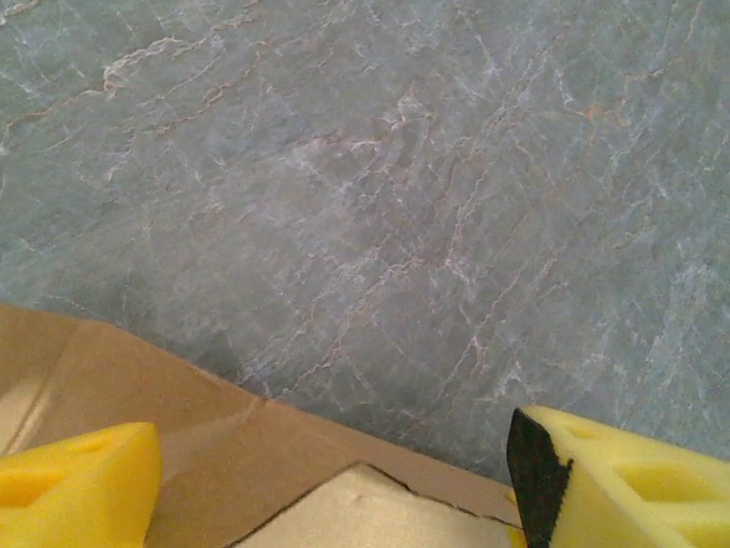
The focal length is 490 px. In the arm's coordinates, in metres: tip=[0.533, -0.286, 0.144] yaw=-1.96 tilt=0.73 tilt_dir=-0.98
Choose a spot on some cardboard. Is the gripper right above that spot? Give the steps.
Cardboard: pixel (27, 379)
Going straight down, the gripper lands at: (209, 372)
Offset right in the image ~ -0.064 m
Offset up in the image ~ 0.002 m
Image right, in the arm's axes = (cos(yaw), sin(yaw)) = (cos(-1.96), sin(-1.96)) = (-0.379, -0.925)
Image up, in the arm's axes = (-sin(yaw), cos(yaw)) = (0.925, -0.379)
Move = offset right * image right + offset up * image up = -0.064 * (-0.379, -0.925) + 0.002 * (0.925, -0.379) = (0.026, 0.058) m
New position = tip + move = (0.533, -0.286) + (0.026, 0.058) = (0.559, -0.228) m
Length of the move = sqrt(0.026**2 + 0.058**2) = 0.064 m
Lined up (within 0.02 m)? 0.064 >= 0.02, so no
